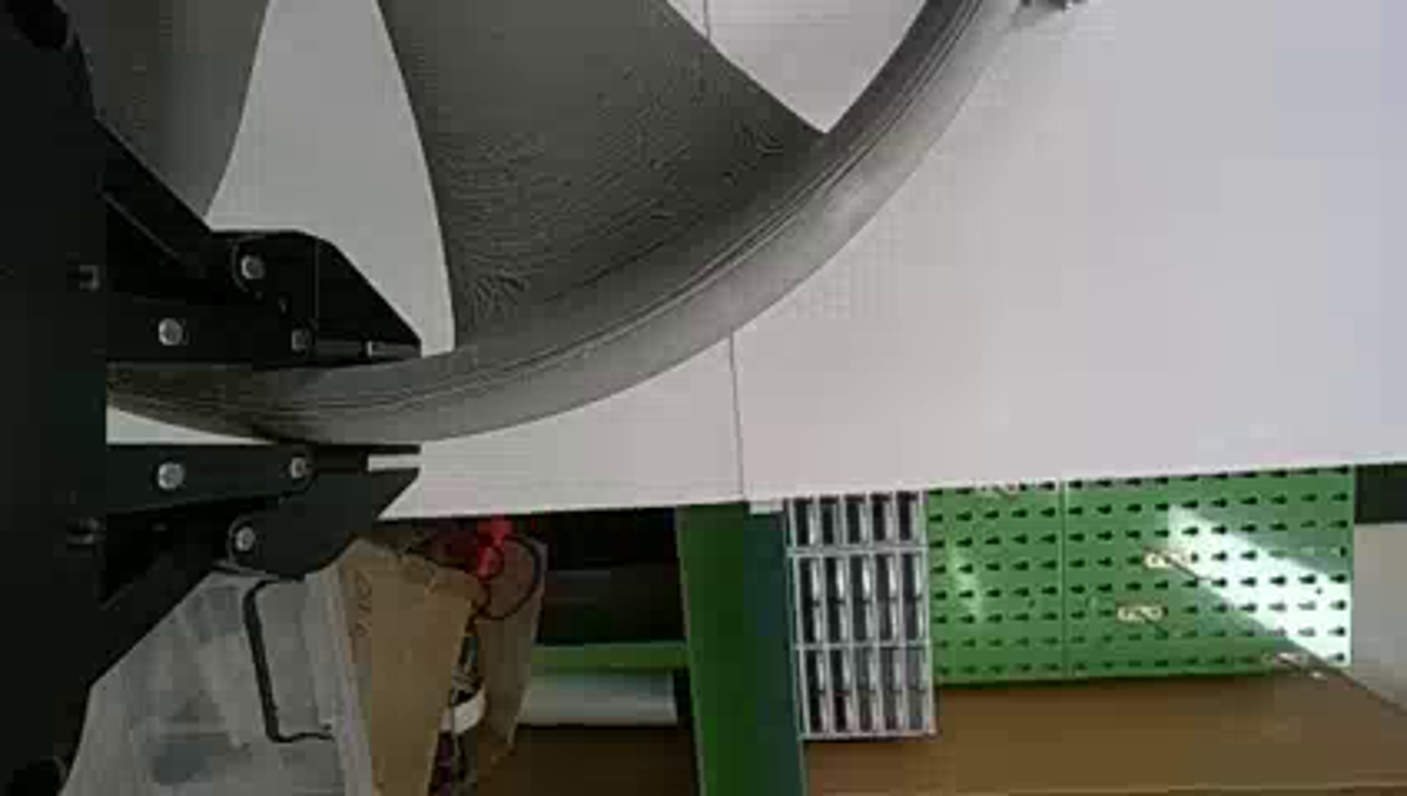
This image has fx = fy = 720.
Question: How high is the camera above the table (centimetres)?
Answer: Approximately 44 cm.

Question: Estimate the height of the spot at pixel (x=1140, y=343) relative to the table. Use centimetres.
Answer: Approximately 0 cm.

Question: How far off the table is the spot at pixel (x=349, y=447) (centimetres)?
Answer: Approximately 32 cm.

